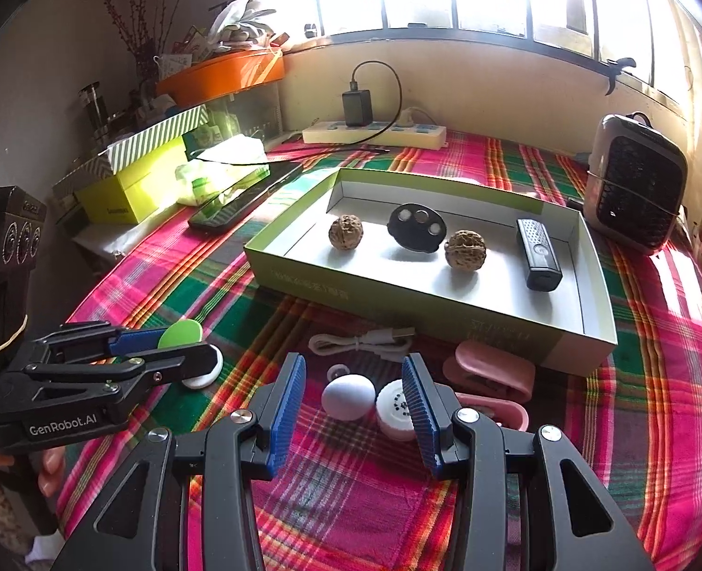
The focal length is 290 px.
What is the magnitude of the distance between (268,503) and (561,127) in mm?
641

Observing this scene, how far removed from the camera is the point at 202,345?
137 millimetres

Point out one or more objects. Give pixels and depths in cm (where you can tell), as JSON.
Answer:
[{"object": "black key fob", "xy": [416, 227], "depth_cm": 21.8}, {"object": "small heater", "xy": [634, 193]}, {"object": "white cable", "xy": [363, 342]}, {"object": "black remote", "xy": [538, 254], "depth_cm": 17.3}, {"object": "small white ball-headed gadget", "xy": [348, 397], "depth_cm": 12.4}, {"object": "shallow green box", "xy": [306, 282], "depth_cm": 18.0}]

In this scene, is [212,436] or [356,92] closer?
[212,436]

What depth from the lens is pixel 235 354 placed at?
17.2cm

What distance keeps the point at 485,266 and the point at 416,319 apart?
0.279 feet

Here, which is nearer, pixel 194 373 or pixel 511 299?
pixel 194 373

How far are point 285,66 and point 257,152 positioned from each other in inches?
12.62

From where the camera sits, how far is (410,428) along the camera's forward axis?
0.367 ft

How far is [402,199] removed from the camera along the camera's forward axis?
26.9cm

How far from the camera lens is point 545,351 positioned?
0.415ft

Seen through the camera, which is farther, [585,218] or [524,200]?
[585,218]

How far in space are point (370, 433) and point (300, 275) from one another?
0.102 meters

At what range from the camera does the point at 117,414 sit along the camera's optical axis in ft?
0.251

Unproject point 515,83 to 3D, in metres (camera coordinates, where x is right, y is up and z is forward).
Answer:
(0.297, 0.365, 0.360)

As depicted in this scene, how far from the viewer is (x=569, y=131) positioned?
36.3 cm

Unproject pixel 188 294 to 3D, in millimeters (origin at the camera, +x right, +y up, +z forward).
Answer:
(-140, -8, 220)

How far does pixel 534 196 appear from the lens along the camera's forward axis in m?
0.275
